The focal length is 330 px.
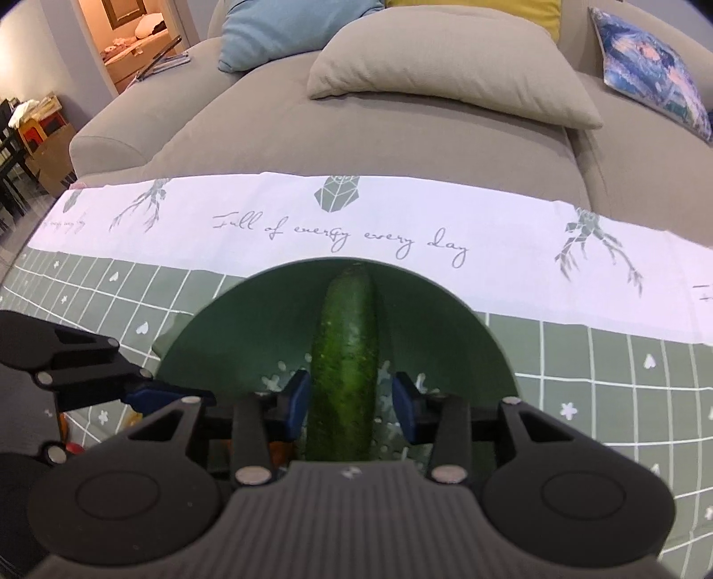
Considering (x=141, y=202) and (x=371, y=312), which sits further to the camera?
(x=141, y=202)

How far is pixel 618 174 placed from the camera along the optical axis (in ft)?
1.099

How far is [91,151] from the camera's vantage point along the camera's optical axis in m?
0.521

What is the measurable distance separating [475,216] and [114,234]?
0.471m

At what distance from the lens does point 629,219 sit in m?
0.297

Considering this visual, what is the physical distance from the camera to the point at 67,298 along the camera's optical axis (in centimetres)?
33.3

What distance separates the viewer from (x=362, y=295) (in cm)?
18.0

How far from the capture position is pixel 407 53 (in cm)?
38.6

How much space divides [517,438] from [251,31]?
946 mm

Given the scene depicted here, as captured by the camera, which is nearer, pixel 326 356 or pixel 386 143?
pixel 326 356

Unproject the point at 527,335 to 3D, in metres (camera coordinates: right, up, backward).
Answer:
(0.141, -0.028, -0.240)

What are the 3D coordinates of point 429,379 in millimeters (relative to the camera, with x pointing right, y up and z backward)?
(53, -54, -218)

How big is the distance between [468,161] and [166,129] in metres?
0.603

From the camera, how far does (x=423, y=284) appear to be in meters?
0.182

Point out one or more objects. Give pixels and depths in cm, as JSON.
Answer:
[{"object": "cucumber", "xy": [350, 356], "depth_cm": 17.1}]

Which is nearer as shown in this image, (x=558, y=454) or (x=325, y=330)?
(x=558, y=454)

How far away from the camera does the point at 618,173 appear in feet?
1.104

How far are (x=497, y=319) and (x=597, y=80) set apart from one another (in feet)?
2.451
